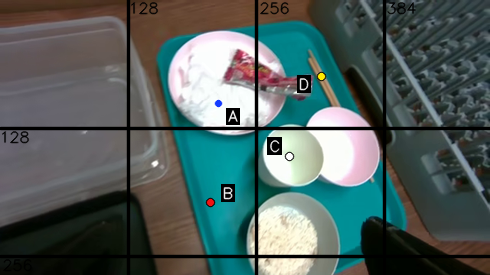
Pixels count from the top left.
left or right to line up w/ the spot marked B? Left, I think.
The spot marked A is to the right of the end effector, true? no
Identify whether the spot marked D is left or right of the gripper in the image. Hmm, right.
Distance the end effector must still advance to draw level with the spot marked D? About 37.6 centimetres along the axis.
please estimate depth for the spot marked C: Looks like 36.0 centimetres.
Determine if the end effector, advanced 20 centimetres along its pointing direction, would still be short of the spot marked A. yes
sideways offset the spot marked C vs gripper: Should be 6.4 centimetres right.
